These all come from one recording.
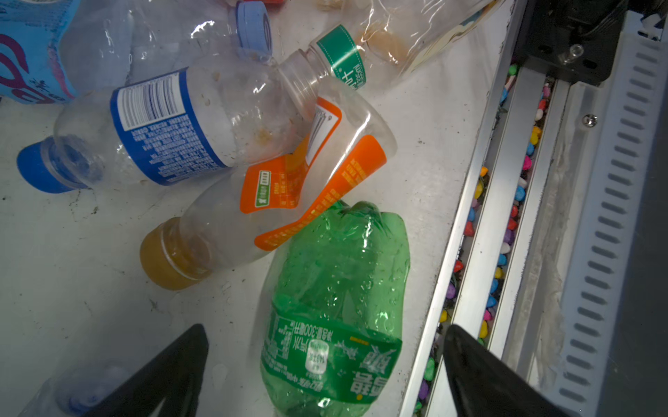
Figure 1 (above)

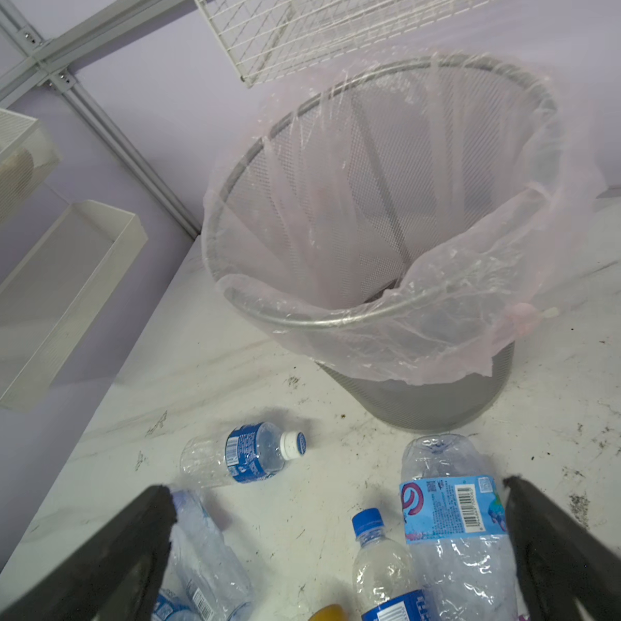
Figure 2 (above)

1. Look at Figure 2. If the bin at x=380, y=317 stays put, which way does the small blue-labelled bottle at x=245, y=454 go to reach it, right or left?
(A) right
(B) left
A
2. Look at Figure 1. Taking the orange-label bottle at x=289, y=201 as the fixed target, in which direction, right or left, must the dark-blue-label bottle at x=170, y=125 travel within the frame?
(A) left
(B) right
B
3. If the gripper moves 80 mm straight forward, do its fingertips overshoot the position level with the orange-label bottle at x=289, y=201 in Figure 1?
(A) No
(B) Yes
B
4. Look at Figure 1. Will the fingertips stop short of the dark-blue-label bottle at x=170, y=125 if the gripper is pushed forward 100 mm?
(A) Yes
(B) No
B
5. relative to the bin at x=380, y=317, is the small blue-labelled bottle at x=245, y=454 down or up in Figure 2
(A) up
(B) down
B
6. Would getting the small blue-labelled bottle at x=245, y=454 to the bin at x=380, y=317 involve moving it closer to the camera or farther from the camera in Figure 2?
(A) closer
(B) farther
A
